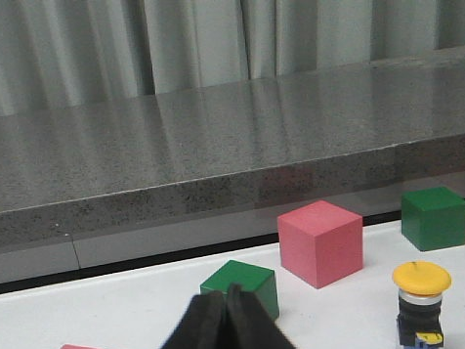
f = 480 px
Is the pink cube near (320, 235) too wide for the robot's fingers, which open to 16 cm?
nope

To place the pink cube near (320, 235) at the horizontal centre of the image, should we move it left or right?
left

